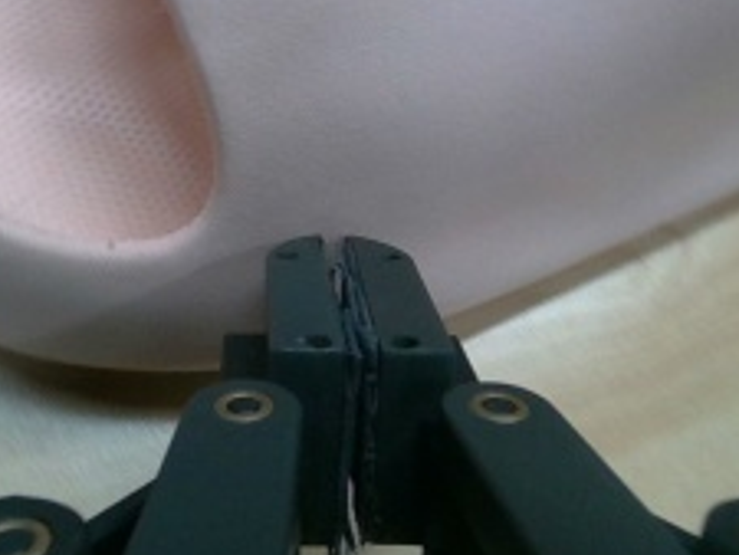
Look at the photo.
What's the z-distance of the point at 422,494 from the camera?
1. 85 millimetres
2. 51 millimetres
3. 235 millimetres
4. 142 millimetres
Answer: 1.
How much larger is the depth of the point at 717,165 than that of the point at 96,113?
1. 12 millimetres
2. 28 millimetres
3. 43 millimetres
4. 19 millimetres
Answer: 3.
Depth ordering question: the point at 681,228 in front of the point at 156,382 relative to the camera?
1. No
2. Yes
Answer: 1.
